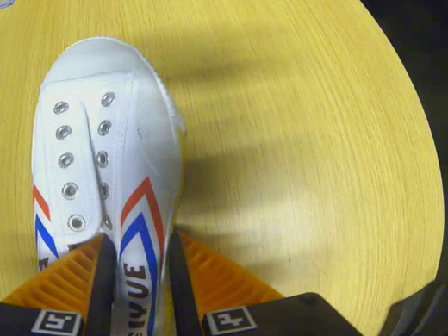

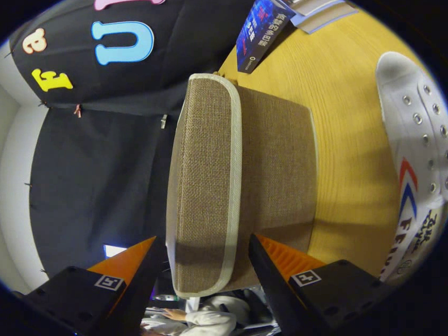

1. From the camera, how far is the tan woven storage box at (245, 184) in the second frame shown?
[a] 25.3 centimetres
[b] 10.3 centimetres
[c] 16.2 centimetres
c
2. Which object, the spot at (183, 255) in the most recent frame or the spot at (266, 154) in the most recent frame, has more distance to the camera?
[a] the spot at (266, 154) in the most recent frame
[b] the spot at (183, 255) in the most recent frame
a
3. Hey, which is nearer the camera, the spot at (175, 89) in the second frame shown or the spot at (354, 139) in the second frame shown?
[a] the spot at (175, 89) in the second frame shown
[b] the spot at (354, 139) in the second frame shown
b
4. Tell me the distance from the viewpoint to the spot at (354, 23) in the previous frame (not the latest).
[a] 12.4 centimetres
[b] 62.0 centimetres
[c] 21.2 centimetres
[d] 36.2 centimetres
c
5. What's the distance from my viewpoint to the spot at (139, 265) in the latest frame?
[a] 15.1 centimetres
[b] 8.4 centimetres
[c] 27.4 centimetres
b
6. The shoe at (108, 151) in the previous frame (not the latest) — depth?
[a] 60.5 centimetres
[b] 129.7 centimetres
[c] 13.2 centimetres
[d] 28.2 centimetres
c
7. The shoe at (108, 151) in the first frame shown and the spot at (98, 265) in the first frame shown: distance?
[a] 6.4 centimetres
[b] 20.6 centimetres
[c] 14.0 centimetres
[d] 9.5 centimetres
a
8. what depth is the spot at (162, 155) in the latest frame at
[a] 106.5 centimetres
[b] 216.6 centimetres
a
